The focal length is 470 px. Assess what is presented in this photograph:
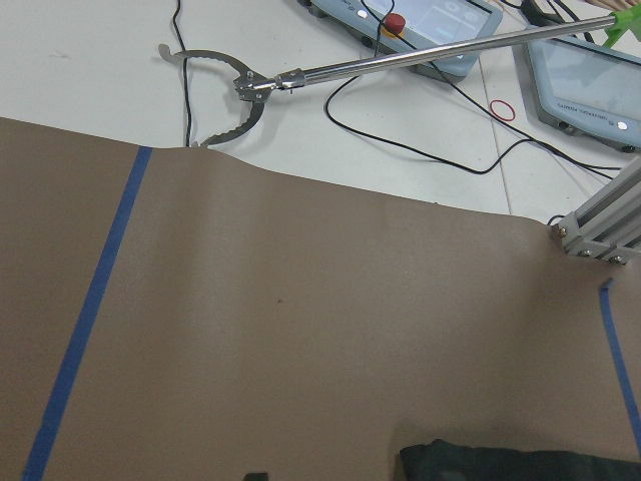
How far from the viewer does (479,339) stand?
0.35 metres

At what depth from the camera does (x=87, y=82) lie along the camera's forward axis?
0.53 meters

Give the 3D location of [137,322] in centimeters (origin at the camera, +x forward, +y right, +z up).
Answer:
(30.1, -11.8, -5.1)

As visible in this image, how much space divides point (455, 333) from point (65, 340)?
266 mm

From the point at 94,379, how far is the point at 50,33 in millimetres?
474

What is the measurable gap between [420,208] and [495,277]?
0.277 feet

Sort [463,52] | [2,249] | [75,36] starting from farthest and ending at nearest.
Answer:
1. [463,52]
2. [75,36]
3. [2,249]

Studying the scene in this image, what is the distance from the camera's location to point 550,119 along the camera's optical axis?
69.1 cm

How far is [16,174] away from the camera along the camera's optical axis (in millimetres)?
334

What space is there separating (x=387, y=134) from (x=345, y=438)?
0.41 m

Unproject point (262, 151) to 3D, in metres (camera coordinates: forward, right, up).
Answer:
(0.541, -0.067, 0.106)

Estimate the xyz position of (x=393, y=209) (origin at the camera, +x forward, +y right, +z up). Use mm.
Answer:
(399, 62, 28)

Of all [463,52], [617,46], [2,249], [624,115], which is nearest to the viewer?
[2,249]

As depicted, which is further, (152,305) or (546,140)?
(546,140)

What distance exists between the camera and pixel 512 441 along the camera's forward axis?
31.8 cm

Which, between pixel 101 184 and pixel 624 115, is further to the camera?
pixel 624 115

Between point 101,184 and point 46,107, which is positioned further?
point 46,107

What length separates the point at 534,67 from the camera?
2.385 ft

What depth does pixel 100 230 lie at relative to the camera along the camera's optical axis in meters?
0.33

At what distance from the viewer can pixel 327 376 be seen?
12.26 inches

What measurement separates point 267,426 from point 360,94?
0.47 m

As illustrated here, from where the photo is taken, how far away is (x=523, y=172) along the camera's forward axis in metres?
0.63

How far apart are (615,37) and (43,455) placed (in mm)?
962
